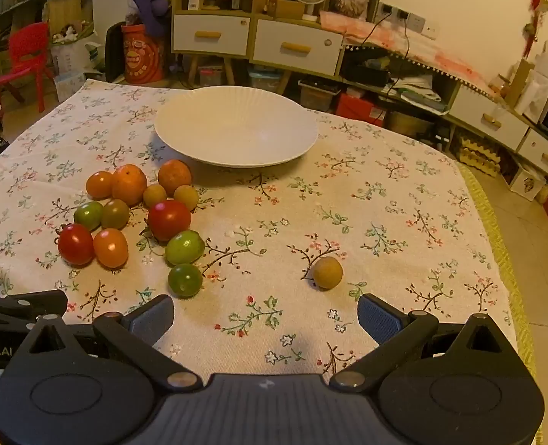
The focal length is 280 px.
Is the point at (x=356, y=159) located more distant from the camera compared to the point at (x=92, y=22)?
no
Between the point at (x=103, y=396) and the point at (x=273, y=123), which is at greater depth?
the point at (x=273, y=123)
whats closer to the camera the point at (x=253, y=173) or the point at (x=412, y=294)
the point at (x=412, y=294)
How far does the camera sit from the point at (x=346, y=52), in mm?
1003mm
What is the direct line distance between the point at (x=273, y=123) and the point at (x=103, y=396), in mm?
397mm
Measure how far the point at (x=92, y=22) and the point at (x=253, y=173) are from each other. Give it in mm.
1873mm
